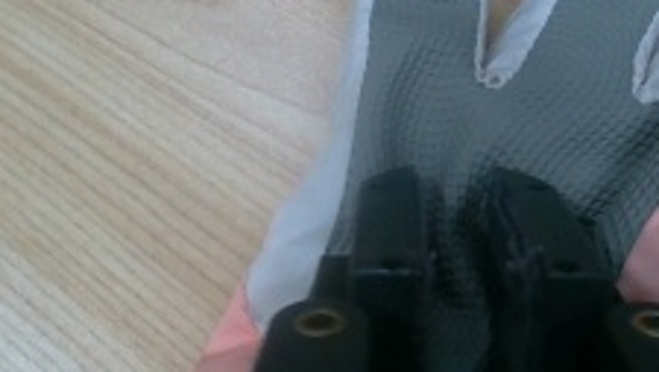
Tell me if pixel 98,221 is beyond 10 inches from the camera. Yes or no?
No

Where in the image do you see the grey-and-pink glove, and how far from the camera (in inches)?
587,65, 4.3 inches

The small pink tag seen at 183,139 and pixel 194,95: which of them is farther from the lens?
The camera can't see the small pink tag from here.

